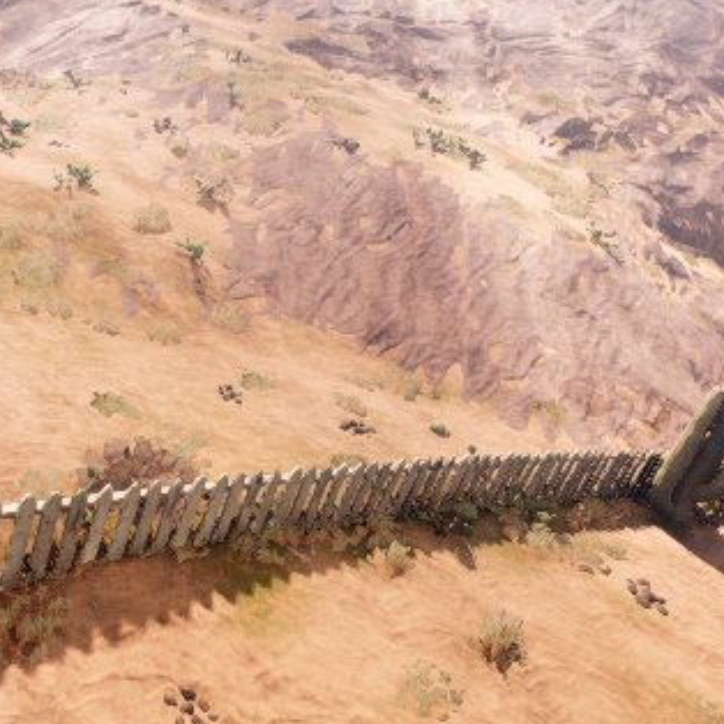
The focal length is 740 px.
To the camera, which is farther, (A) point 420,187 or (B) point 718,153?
(B) point 718,153

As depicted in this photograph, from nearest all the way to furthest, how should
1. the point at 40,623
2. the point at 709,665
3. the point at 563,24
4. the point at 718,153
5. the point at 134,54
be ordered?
the point at 40,623 < the point at 709,665 < the point at 134,54 < the point at 718,153 < the point at 563,24

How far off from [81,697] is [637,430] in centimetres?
1300

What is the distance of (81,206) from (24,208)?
3.87 ft

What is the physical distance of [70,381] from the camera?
375 inches

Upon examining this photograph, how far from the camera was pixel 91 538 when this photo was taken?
633 cm

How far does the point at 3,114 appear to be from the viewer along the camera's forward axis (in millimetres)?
16886

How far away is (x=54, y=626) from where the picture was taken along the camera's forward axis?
230 inches

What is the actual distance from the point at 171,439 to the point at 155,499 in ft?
8.58

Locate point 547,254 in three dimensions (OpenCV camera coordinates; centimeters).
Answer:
(424, -255, 1835)

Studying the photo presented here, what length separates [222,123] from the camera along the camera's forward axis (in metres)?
19.1

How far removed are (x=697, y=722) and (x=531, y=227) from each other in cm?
1287

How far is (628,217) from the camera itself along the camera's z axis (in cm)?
2411

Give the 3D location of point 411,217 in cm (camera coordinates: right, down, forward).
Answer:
(106, -345, 1799)

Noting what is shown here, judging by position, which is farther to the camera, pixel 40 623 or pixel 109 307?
pixel 109 307

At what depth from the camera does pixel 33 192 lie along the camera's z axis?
13579 mm

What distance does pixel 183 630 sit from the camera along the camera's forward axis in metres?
6.43

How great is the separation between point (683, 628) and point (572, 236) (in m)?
11.4

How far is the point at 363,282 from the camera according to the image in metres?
16.4

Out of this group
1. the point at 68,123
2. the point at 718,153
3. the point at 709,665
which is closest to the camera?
the point at 709,665

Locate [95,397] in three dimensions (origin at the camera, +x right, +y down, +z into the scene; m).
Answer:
(-3.56, 0.47, 9.37)

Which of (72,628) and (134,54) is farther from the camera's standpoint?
(134,54)

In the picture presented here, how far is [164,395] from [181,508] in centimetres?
310
